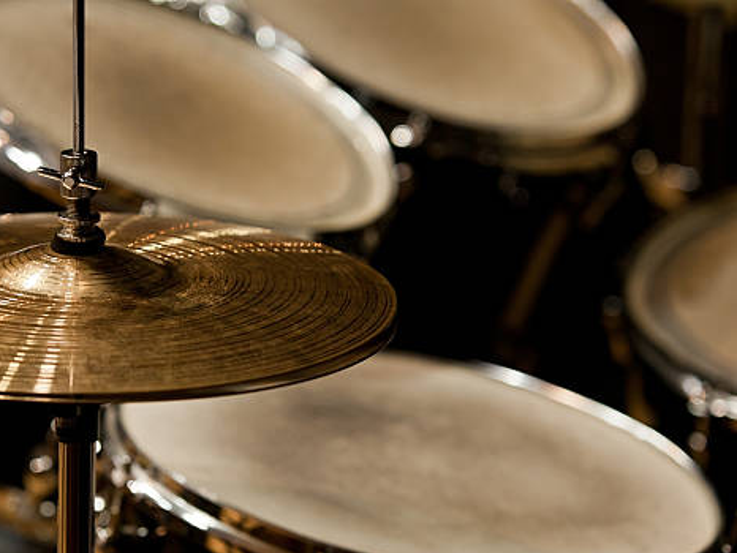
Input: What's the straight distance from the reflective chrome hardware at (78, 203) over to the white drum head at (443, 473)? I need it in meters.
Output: 0.329 meters
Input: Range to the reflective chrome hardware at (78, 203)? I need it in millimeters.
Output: 985 millimeters
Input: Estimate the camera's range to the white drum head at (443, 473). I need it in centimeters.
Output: 118.2 centimeters
